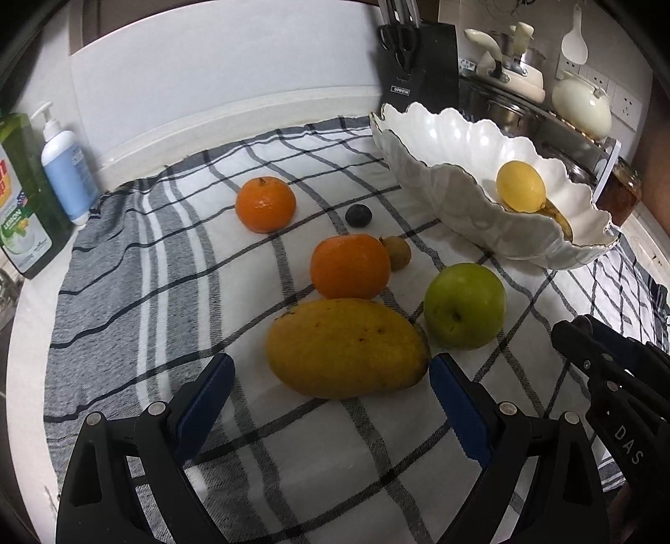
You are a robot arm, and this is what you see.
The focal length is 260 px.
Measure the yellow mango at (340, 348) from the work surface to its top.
3.5 centimeters
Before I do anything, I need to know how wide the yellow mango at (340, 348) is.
4.5 centimeters
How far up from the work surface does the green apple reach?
4.2 centimeters
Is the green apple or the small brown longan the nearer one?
the green apple
